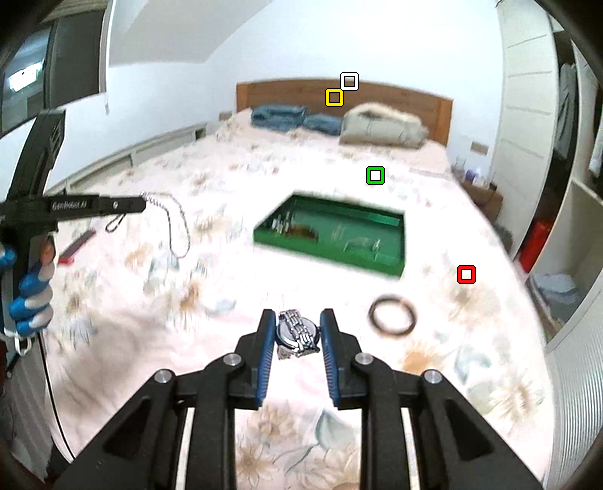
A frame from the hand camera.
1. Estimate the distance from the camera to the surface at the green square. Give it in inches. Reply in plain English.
The estimated depth of the surface at the green square from the camera is 33.8 inches.
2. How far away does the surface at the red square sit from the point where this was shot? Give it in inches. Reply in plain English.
The estimated depth of the surface at the red square from the camera is 15.0 inches.
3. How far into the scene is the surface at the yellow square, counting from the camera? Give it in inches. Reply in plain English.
The camera depth at the surface at the yellow square is 59.3 inches.
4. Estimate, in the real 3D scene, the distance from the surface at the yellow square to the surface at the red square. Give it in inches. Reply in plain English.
Going straight from the surface at the yellow square to the surface at the red square covers 66.7 inches.
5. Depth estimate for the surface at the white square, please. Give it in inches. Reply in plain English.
The z-distance from the camera to the surface at the white square is 54.6 inches.
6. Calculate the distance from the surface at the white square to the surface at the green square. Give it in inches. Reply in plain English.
A straight line from the surface at the white square to the surface at the green square would be 45.1 inches long.
